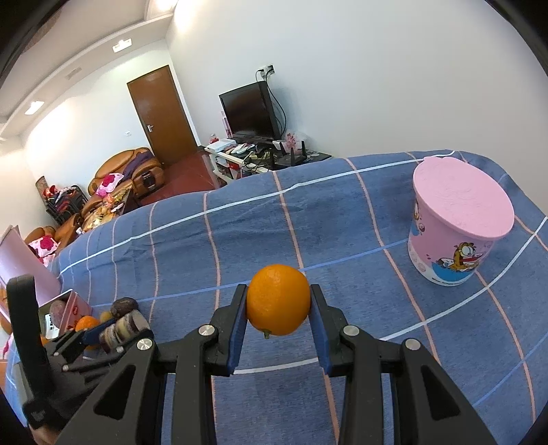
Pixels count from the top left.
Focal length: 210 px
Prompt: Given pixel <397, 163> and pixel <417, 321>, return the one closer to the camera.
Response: Pixel <417, 321> sits closer.

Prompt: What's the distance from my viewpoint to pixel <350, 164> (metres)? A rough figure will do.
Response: Pixel <350, 164> sits about 0.22 metres away.

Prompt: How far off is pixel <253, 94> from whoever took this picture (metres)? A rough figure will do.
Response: Depth: 1.22 metres.

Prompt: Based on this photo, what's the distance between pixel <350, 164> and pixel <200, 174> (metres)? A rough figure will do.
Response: Around 2.93 metres, point to point.

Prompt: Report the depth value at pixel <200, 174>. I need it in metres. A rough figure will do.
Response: It's 2.79 metres away.

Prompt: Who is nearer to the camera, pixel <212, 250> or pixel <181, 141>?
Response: That's pixel <212, 250>.

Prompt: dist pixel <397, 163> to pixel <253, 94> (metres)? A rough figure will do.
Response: It's about 1.38 metres.

